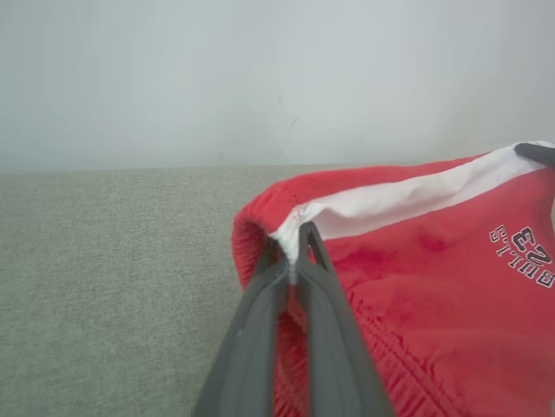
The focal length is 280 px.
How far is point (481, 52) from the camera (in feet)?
1.815

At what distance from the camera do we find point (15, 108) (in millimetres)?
342

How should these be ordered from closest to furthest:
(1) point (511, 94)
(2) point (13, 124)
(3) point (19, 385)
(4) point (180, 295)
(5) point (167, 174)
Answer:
(3) point (19, 385) → (4) point (180, 295) → (5) point (167, 174) → (2) point (13, 124) → (1) point (511, 94)

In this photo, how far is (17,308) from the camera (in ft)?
0.491

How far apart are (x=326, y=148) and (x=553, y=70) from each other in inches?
26.40

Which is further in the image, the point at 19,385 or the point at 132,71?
the point at 132,71

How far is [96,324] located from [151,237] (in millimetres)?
74

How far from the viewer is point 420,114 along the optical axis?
0.586 metres

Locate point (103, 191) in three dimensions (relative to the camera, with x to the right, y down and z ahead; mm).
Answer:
(-152, -14, 251)

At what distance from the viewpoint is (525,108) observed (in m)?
0.717

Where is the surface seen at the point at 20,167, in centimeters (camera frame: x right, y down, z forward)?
(-34.1, -5.4, 37.7)

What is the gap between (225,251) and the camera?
0.213 m

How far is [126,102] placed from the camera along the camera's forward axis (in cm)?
38.4

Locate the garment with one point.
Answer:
[439, 278]

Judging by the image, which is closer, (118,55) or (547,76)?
(118,55)

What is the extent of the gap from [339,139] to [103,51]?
391 mm

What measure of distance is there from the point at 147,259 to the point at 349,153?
0.472m

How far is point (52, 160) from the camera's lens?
1.270 ft
